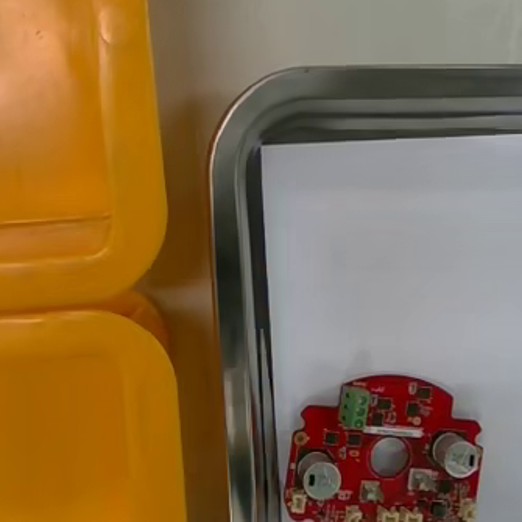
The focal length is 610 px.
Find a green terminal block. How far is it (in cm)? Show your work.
Position in the image: (352, 409)
Opposite edges: (350, 429), (357, 387)
Apparent size = √((357 − 350)² + (429 − 387)²) = 43 px
True size ≈ 1.9 cm
Depth = focal length × true size ÷ apparent size = 610 × 1.9 ÷ 43 = 27.0 cm
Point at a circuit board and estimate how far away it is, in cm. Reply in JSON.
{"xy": [379, 477], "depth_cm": 27.7}
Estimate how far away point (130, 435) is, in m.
0.194
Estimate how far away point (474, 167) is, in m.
0.270
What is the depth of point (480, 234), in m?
0.275
